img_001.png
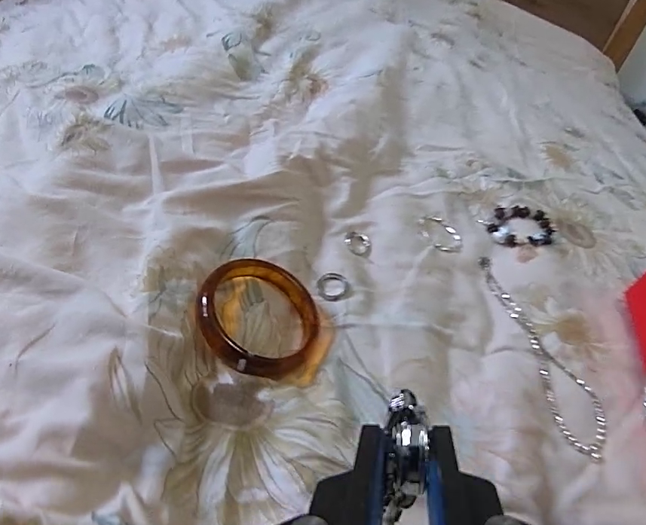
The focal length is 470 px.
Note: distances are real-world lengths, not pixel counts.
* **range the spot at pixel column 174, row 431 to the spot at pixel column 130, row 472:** 3.2 cm
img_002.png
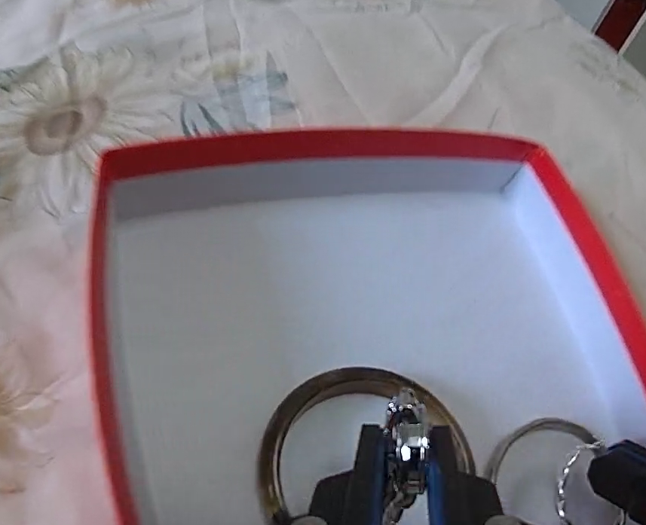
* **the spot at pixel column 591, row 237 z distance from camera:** 18.9 cm
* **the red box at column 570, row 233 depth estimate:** 20.0 cm
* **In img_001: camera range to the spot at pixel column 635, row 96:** 169.1 cm
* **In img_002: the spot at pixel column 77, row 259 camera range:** 17.9 cm
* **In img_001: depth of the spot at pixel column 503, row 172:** 48.6 cm
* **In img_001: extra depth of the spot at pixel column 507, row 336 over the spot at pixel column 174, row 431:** 10.7 cm
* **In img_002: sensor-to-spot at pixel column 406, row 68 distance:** 28.6 cm
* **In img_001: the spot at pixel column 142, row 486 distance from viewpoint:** 18.1 cm
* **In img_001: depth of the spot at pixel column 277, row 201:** 33.4 cm
